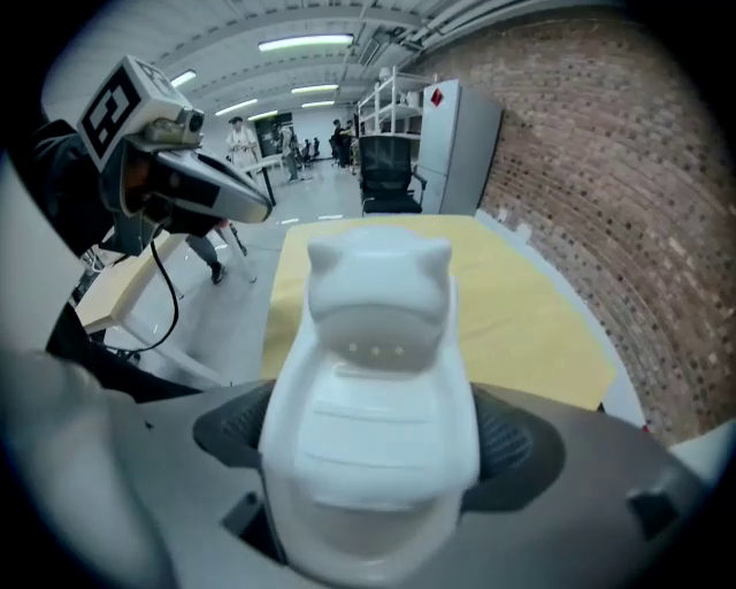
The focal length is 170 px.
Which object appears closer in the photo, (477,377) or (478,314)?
(477,377)

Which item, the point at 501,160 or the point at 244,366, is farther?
the point at 501,160

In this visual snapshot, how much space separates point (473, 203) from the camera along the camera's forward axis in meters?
1.528

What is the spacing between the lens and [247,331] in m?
0.971

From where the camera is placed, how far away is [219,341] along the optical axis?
2.978 feet

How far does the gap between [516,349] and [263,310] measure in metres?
1.290

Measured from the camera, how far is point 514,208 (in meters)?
1.175

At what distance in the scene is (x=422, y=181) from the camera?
1.190 metres

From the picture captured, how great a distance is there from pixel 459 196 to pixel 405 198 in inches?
22.41

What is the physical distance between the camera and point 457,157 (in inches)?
44.20

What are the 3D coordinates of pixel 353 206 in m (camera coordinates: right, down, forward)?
(-0.224, -1.233, 2.192)

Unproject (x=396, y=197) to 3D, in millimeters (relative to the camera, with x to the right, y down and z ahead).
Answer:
(231, -884, 1401)

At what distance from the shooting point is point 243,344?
2.997 ft

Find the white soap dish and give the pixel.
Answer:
[374,392]

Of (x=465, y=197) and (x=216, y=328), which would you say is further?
(x=465, y=197)

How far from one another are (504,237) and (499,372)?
178.7 centimetres

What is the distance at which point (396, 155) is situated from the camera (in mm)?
1283

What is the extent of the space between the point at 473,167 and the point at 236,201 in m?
1.884
